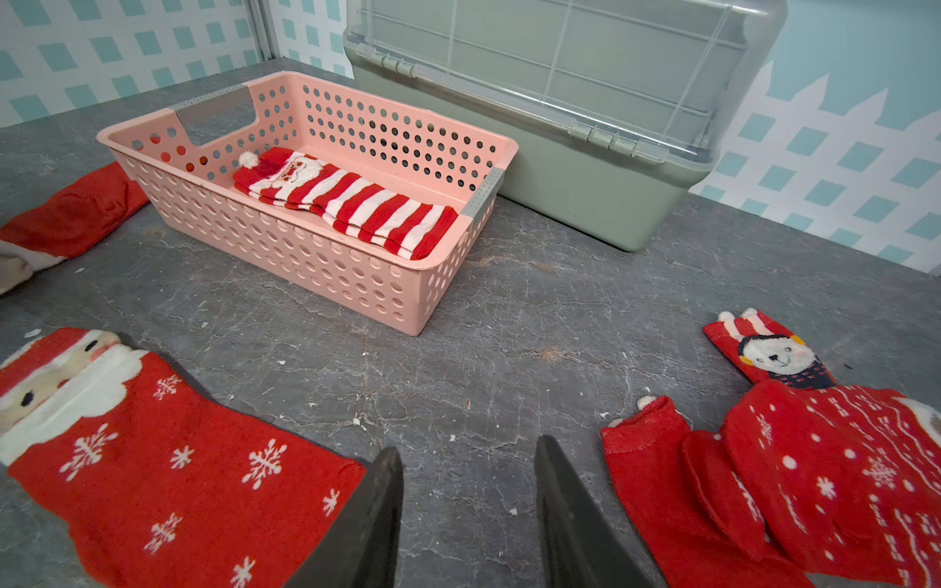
1. Which way is the snowflake sock at (x=169, y=473) from the gripper, left or right?
left
2. Is the gripper going to be short of the snowflake sock at (x=169, y=473) even after moving 10 cm in the direction it points?
No
3. wrist view, how much up or down to line the jaws with the snowflake sock at (x=169, y=473) in cm? Round it.
down by 8
